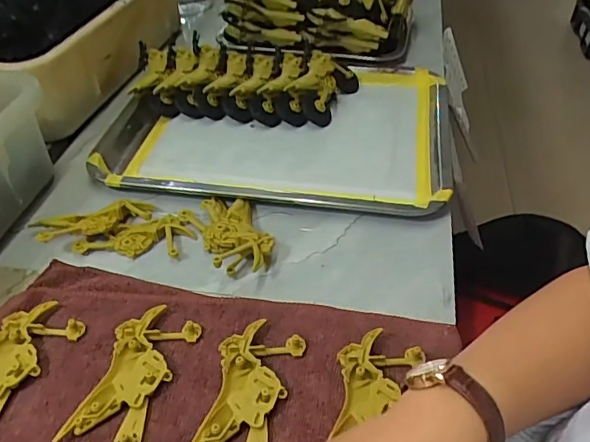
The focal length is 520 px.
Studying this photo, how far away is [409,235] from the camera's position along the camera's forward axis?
455mm

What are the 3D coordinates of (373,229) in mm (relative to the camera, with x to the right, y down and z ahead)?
(70, 7, 461)

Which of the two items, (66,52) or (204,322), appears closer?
(204,322)

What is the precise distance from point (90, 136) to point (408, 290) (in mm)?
370

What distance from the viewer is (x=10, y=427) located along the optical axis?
32.7 cm

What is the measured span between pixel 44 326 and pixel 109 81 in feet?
1.036

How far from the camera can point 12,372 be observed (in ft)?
1.135

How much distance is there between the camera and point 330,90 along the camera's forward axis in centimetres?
58.6

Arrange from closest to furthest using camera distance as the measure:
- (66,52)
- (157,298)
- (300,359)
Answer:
(300,359) → (157,298) → (66,52)

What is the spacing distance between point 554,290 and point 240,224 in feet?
0.792

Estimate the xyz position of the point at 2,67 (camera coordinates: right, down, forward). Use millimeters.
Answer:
(-260, -136, 463)

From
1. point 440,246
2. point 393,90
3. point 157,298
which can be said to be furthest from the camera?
point 393,90

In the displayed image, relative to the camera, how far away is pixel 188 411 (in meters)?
0.335

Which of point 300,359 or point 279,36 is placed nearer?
point 300,359

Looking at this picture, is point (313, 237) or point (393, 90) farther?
point (393, 90)

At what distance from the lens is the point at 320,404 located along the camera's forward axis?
1.101ft

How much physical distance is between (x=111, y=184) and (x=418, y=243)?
28.4 cm

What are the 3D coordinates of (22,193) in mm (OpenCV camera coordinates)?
(-243, -25, 466)

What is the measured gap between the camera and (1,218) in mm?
447

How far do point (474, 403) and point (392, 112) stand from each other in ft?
1.382

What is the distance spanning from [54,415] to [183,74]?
378 mm

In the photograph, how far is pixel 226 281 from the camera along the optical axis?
16.48 inches

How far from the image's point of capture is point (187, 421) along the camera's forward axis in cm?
32.9
